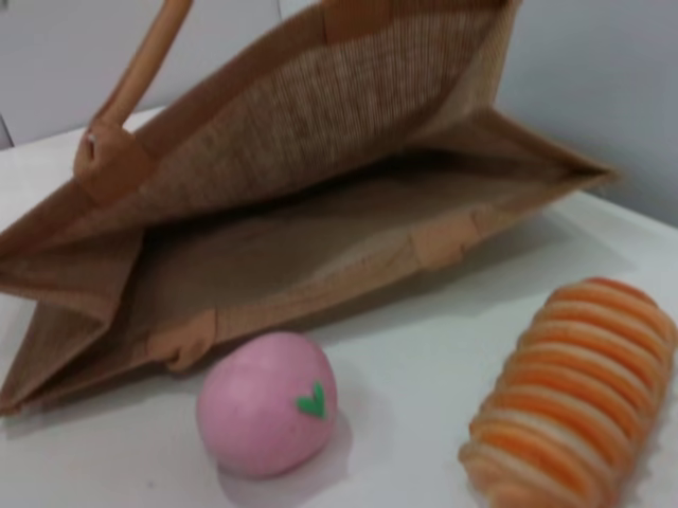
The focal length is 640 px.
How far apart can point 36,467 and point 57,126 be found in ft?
2.270

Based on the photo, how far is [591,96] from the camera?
0.457m

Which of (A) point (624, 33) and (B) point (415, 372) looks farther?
(A) point (624, 33)

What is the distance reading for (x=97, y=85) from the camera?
0.887 m

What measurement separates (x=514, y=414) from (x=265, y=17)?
0.834m

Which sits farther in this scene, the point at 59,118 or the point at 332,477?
the point at 59,118

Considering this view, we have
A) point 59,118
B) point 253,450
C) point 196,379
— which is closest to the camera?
point 253,450

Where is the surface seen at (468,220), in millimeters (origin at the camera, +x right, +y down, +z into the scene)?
(64, -18, 338)

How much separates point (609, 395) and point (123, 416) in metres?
0.222

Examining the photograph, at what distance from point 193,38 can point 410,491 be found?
0.779 metres

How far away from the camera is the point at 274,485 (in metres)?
0.264

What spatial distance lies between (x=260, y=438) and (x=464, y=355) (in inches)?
4.37

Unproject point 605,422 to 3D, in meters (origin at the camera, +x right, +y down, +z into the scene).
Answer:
(0.089, 0.058, 0.222)

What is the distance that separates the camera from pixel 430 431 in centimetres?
27.3

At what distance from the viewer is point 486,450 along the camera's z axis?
0.723ft

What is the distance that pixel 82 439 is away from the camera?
0.307 m

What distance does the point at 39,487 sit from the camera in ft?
0.938

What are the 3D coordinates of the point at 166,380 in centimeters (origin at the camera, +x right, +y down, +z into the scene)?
(-9.3, 6.5, 33.3)

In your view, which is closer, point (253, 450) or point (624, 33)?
point (253, 450)

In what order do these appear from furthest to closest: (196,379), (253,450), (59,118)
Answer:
(59,118)
(196,379)
(253,450)

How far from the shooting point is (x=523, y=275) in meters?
0.350

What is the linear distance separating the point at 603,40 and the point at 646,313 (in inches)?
9.48

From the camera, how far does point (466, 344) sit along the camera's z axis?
31.3cm
